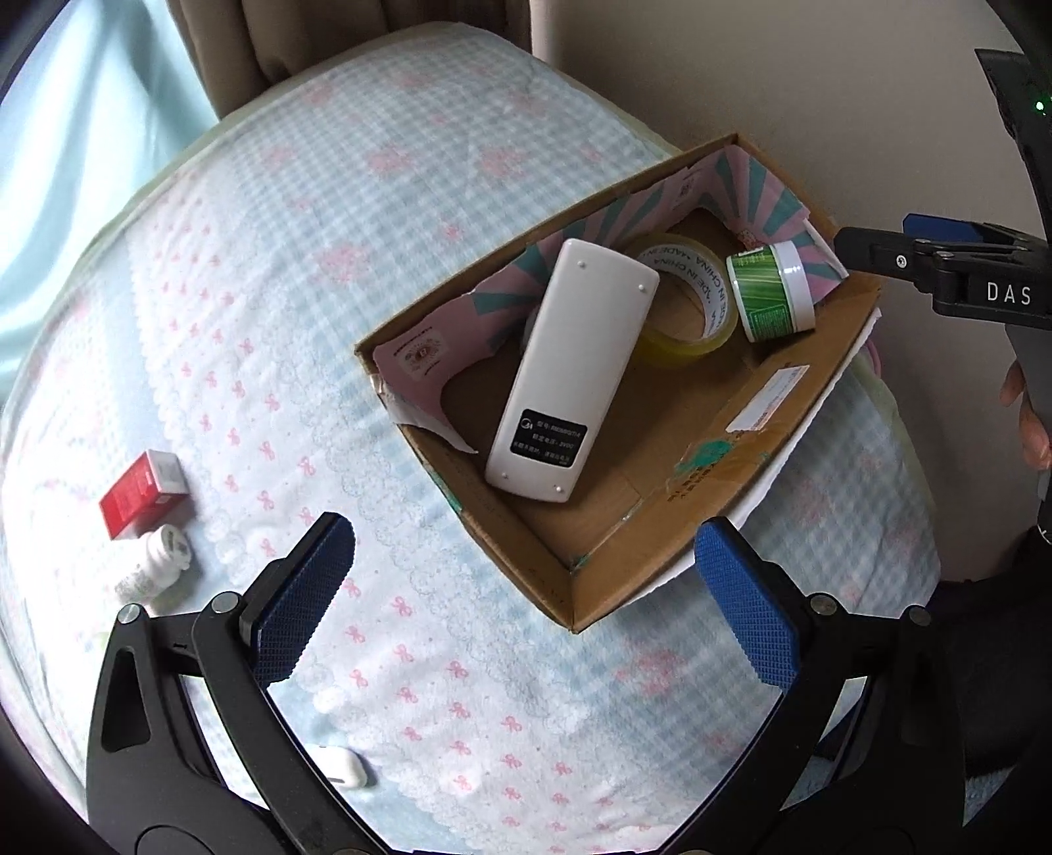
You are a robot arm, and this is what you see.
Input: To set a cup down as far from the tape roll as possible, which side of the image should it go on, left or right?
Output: Left.
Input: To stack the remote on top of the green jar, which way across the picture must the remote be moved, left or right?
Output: Right.
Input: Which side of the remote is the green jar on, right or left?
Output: Right.
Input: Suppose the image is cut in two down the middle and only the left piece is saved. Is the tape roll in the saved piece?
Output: No.
